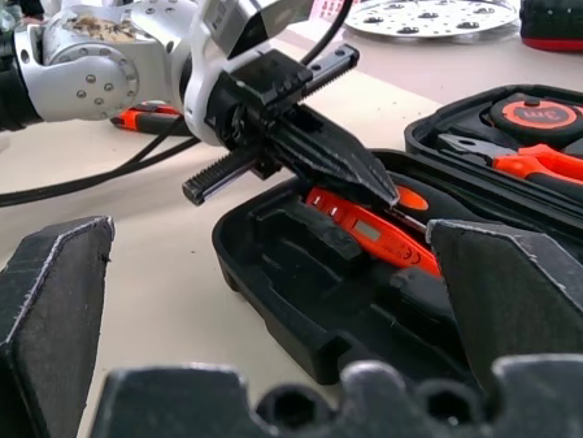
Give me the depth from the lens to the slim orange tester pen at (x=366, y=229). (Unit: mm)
252 millimeters or so.
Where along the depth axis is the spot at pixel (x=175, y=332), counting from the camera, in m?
0.249 meters or so.
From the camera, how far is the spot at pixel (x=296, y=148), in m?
Maybe 0.258 meters.
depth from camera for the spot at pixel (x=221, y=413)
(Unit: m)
The depth is 0.047 meters.
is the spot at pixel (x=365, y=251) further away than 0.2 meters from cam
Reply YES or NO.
YES
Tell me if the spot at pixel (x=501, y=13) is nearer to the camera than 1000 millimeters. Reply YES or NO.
YES
